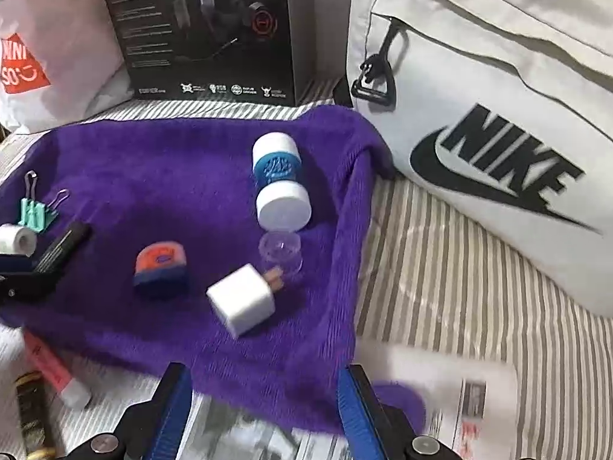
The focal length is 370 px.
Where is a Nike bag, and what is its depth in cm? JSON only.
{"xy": [529, 126], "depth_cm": 16.8}
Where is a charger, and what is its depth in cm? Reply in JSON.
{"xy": [243, 300], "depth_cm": 20.1}
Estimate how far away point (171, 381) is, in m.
0.104
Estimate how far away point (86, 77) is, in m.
0.362
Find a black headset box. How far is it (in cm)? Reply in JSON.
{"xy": [203, 0], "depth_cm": 28.4}
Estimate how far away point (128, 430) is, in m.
0.081
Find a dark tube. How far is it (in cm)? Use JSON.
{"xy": [35, 417], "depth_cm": 19.0}
